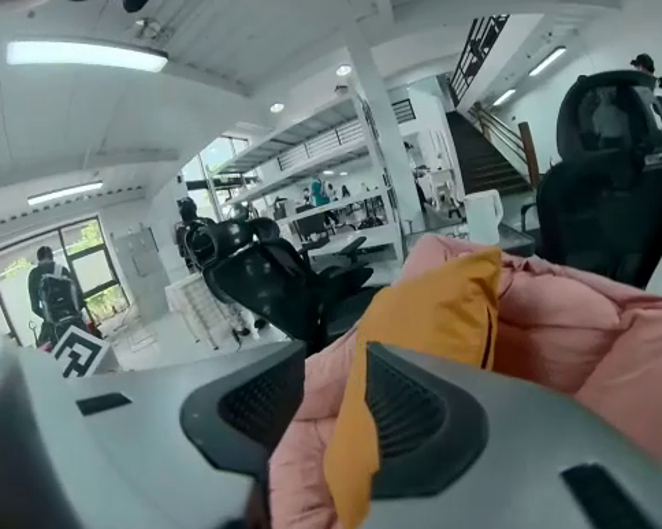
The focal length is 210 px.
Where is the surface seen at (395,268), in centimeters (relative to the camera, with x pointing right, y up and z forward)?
(70.5, -5.1, 219.4)

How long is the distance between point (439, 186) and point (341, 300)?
3.639 meters

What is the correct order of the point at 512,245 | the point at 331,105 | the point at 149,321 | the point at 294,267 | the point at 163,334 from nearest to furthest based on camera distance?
the point at 512,245 < the point at 294,267 < the point at 331,105 < the point at 163,334 < the point at 149,321

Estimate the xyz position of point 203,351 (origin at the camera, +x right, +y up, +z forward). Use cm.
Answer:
(-150.3, -105.9, 217.3)

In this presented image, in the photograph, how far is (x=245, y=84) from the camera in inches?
79.92

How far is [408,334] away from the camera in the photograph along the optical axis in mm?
307

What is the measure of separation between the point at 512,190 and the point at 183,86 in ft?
18.121

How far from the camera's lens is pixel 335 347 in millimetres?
629

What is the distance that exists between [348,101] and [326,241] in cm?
139.3

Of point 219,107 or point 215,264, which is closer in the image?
point 215,264

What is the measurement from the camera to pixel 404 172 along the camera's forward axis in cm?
183.0

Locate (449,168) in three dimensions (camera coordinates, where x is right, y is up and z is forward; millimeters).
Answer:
(2209, 1748, 3277)

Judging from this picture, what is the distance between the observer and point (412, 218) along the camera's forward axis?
190.7 cm

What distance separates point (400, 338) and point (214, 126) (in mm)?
3702

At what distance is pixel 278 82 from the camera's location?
1.959 metres

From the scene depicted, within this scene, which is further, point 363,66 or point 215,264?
point 363,66

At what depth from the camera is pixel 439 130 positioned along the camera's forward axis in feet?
10.665

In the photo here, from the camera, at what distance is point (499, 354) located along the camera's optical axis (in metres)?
0.290

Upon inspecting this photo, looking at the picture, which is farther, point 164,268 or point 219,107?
point 164,268

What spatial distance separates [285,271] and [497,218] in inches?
46.48

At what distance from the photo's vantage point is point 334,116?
69.15 inches

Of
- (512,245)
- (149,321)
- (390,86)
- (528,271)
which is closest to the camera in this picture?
(528,271)

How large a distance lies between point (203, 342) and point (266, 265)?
2038 millimetres
